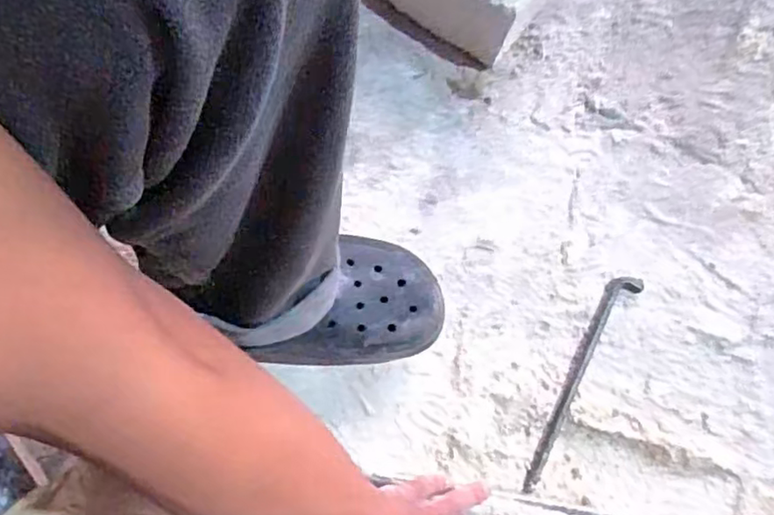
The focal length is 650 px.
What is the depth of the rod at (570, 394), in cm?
62.3
